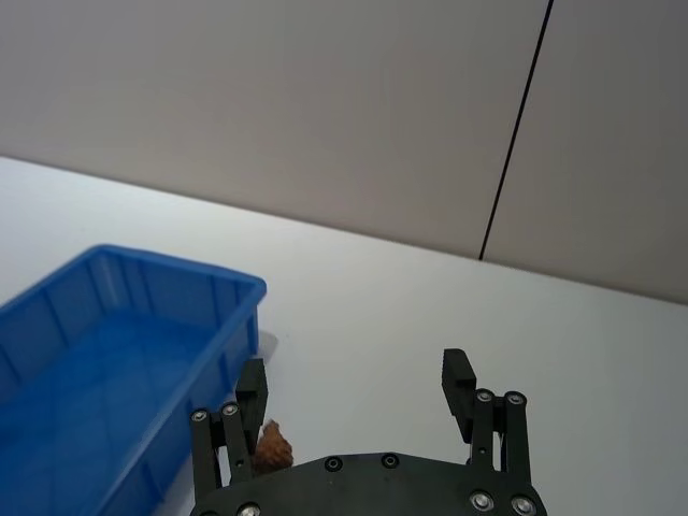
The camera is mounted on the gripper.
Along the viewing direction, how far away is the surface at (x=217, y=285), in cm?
37.4
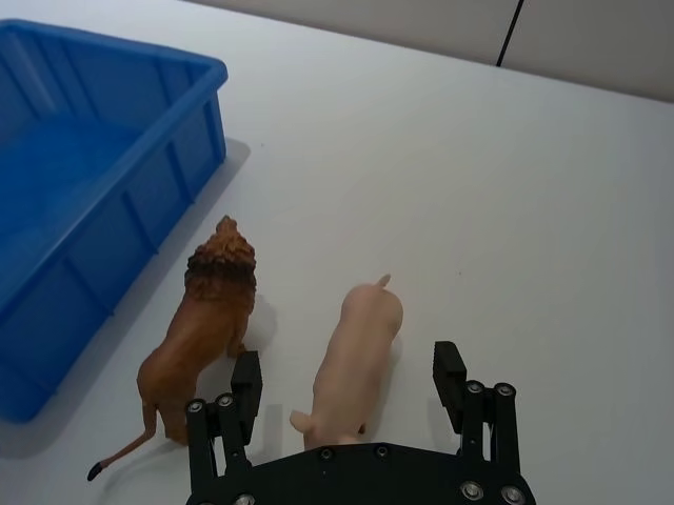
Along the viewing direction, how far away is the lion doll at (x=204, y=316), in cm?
17.7
